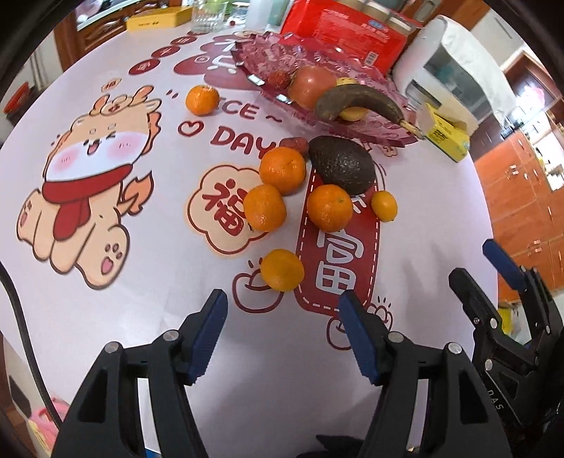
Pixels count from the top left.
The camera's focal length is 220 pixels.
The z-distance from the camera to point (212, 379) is 0.146 metres.
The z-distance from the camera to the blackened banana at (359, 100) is 0.207 metres.
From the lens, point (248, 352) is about 0.162 metres away.
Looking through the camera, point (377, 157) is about 0.280 metres away.
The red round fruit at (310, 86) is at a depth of 0.215 metres.
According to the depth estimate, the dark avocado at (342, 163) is 0.193 metres from the camera.
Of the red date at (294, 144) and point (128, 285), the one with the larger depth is the red date at (294, 144).
